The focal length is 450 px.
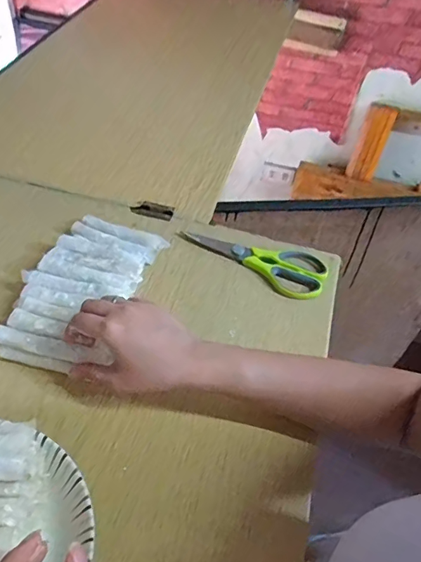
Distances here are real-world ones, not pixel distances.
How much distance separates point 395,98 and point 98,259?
4.106 ft

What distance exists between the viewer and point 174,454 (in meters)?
0.42

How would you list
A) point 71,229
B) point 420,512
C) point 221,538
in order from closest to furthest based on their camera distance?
point 420,512 < point 221,538 < point 71,229

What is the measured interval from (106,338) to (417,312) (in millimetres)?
1004

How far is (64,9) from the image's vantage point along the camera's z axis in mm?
1560

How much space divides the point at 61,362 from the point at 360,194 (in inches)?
54.46

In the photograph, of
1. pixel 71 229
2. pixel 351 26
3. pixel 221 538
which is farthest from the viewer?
pixel 351 26

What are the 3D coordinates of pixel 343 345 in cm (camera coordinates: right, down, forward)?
(36.6, 18.2, 124.5)

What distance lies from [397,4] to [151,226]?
115.9 centimetres

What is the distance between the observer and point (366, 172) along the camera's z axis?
5.211ft

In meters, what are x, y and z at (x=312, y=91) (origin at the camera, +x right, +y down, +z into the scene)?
(0.310, -0.569, 1.490)

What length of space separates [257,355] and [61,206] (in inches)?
15.12

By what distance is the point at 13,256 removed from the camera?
22.87 inches

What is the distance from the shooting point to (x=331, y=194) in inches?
63.13

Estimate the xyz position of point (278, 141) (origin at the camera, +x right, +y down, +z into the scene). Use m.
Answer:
(0.229, -0.470, 1.644)

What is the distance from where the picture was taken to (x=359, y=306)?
1.17 m

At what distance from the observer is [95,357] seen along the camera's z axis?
453 millimetres

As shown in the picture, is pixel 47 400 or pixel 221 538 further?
pixel 47 400

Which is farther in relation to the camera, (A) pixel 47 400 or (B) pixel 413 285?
(B) pixel 413 285

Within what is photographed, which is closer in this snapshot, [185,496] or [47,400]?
[185,496]

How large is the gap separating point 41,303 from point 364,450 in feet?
1.20

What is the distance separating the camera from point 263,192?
176.5 centimetres

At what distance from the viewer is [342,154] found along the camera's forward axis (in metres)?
1.60
